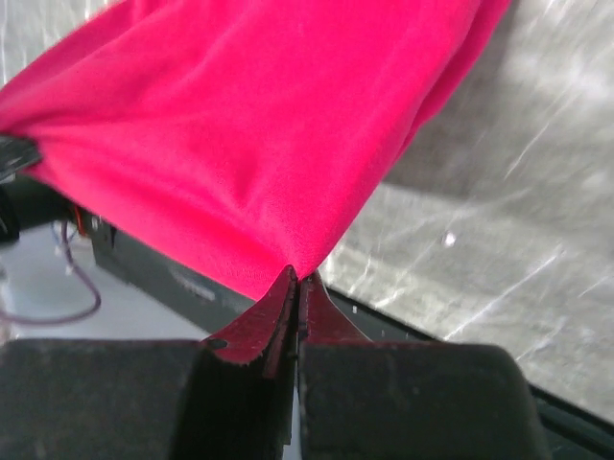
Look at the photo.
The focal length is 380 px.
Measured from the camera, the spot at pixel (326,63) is 19.4 cm away.
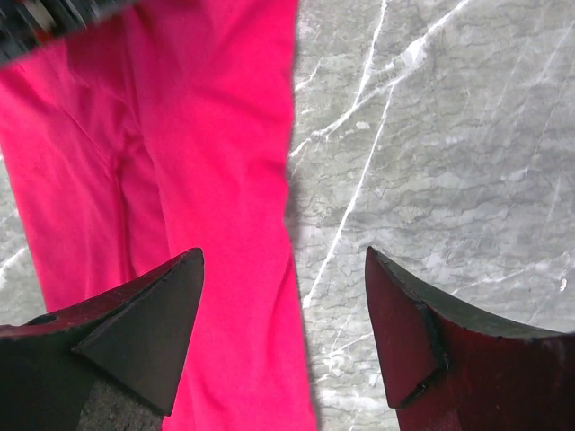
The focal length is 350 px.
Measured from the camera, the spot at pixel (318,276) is 26.4 cm away.
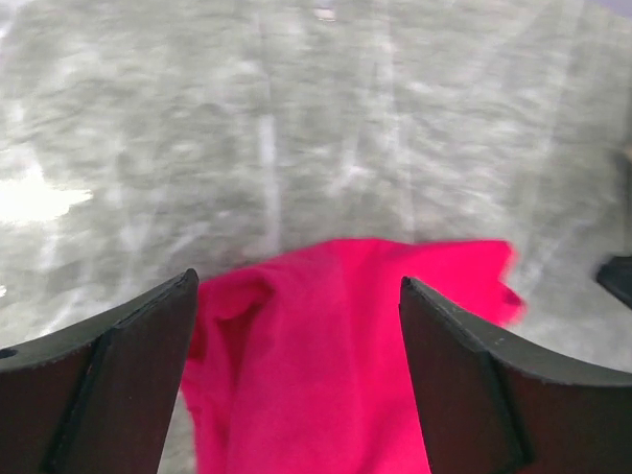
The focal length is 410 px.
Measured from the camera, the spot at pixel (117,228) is 22.0 cm away.
